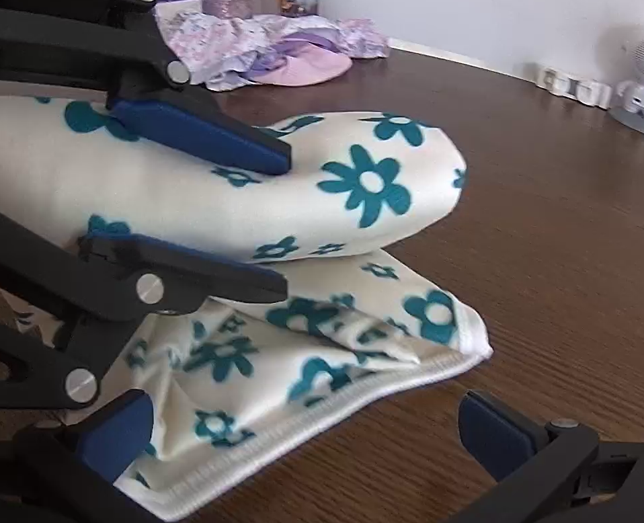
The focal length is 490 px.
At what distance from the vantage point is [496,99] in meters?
0.530

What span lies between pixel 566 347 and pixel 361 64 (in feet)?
1.636

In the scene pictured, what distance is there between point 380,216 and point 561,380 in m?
0.121

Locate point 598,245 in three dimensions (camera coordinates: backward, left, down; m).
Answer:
(-0.292, -0.180, -0.011)

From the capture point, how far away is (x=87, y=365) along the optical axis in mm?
99

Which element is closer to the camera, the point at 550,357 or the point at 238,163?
the point at 238,163

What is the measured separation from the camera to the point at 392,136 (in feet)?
0.506

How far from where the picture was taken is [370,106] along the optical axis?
0.472 m

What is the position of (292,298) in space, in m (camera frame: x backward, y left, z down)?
(-0.204, 0.012, 0.015)

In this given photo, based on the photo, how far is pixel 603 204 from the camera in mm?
340

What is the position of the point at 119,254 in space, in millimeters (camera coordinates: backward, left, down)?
(-110, 46, -2)

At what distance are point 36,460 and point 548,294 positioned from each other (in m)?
0.246

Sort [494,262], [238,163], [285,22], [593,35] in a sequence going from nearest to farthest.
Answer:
[238,163] < [494,262] < [285,22] < [593,35]

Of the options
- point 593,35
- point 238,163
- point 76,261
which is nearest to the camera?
point 76,261

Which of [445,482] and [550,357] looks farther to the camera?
[550,357]

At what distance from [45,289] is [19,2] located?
81 millimetres

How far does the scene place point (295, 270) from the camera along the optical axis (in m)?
0.204

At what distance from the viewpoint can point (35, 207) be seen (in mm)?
105

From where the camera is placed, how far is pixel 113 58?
0.119m

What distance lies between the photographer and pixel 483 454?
114mm

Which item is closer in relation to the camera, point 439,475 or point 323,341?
point 439,475

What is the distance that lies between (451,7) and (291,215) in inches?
25.76

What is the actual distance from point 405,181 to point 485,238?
15.7cm
